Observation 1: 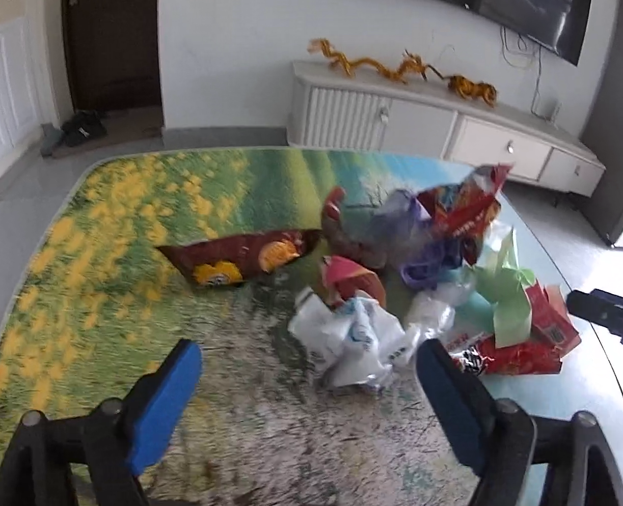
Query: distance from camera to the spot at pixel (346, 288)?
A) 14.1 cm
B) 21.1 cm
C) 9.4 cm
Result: B
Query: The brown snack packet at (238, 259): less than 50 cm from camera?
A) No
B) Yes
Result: B
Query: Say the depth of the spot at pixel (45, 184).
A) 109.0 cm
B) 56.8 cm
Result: A
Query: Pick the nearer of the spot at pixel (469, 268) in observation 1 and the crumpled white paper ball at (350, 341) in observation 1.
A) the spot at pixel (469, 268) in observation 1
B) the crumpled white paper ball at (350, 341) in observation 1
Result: B
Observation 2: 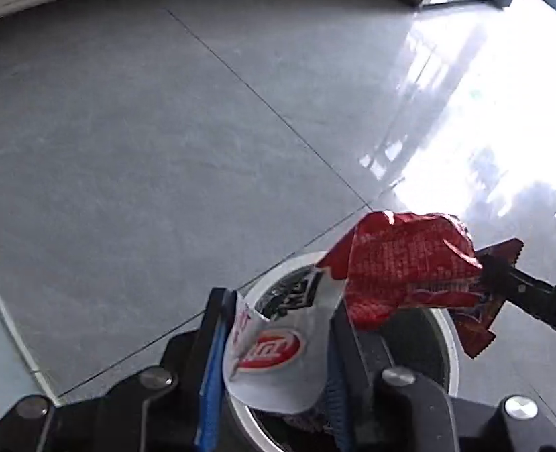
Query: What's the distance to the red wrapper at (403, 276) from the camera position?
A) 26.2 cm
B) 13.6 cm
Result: B
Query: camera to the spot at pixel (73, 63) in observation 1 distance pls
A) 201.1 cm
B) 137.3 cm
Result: B
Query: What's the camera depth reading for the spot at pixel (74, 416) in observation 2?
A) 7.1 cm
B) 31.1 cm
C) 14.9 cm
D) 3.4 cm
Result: A
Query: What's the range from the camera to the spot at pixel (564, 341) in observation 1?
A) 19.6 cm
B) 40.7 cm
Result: A
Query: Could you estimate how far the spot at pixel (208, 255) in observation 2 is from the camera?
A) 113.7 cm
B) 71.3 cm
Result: B
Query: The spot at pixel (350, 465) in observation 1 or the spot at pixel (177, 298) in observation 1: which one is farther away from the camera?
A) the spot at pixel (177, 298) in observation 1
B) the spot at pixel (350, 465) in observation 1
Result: A
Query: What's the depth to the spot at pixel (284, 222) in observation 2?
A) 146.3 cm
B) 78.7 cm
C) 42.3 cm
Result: B
